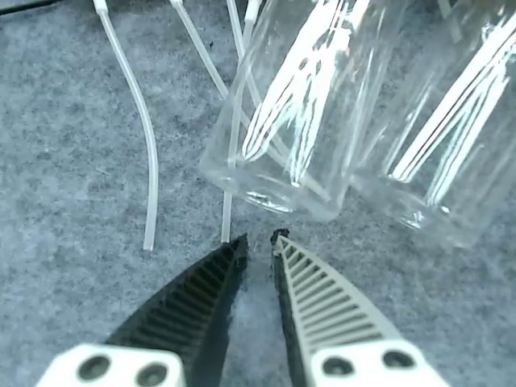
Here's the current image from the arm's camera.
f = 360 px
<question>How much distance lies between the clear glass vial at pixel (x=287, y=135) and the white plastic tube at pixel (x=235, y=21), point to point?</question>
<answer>I get 48 mm.</answer>
